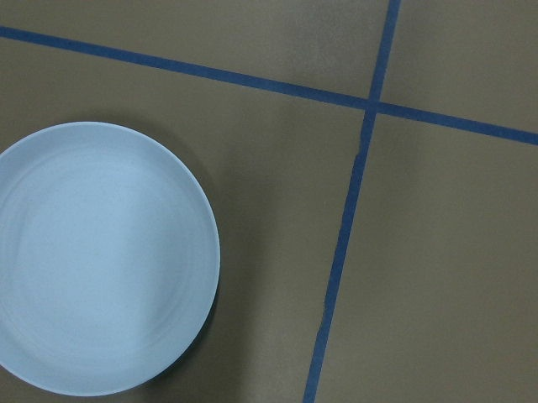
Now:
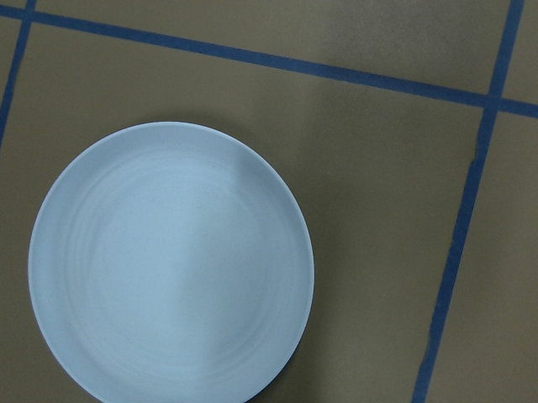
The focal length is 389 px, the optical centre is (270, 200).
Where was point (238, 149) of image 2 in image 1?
[152, 146]
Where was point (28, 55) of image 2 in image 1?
out of view
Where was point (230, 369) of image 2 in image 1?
[150, 346]
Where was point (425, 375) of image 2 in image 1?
[322, 341]
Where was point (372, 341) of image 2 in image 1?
[277, 313]
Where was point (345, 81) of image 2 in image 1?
[250, 87]
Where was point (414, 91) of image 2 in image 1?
[308, 96]
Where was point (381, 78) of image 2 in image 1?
[280, 84]
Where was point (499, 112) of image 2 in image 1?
[378, 114]
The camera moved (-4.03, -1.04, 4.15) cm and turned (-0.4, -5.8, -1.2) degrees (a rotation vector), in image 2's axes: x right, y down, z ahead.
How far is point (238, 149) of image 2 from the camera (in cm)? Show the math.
Match in image 1: (152, 146)
Lens distortion: small
With the camera's turn undone = (152, 146) rotated by (0.4, 5.8, 1.2) degrees = (195, 143)
Disparity in x = 195 - 238 = -43 px
Pixels from centre = 195 - 270 = -75 px
Depth = (focal length * move right - pixels from centre * move ahead) / disparity = (389 * (-4.03) - (-75) * 4.15) / (-43) = (-1567.67 - (-311.25)) / (-43) = -1256.42 / (-43) = 29.2 cm
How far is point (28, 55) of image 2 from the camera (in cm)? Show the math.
Match in image 1: out of view, so can't triangulate
Depth ~ 34.4 cm
